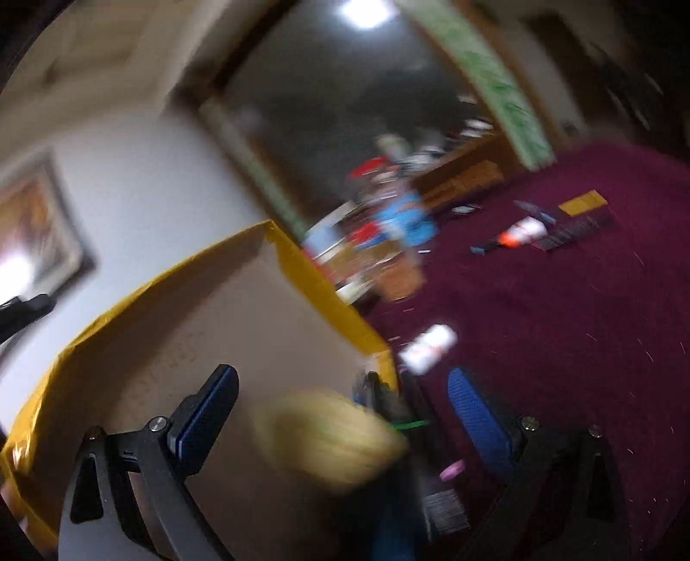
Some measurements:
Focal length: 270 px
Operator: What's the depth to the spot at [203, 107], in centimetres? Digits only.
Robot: 147.1
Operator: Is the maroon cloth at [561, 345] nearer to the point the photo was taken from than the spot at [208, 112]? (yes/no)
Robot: Yes.
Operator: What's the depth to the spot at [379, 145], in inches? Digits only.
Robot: 52.5
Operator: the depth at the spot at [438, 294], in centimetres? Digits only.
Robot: 40.5
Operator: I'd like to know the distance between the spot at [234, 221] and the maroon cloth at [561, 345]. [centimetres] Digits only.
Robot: 192.7
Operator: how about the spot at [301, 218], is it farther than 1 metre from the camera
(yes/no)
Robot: Yes.
